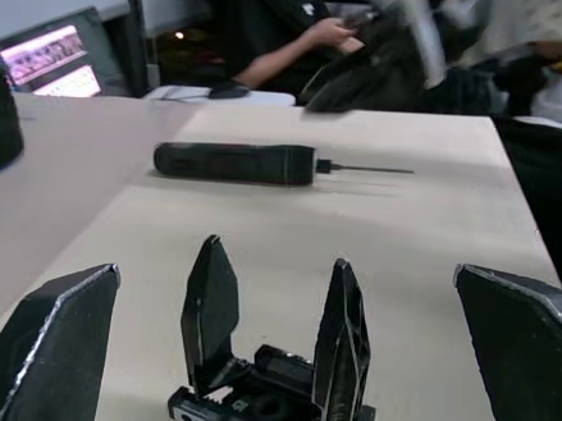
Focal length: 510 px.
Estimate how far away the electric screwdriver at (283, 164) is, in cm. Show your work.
Actual span ≈ 4.0 cm
Opposite edges: (282, 184), (284, 145)
Apparent span = √((284 - 282)² + (184 - 145)²) = 39 px
Distance from the camera = focal length · actual span / apparent span = 510 · 4.0 / 39 = 52.3 cm
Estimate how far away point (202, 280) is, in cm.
18.5
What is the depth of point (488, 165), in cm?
52.8
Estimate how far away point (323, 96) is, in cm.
48.3
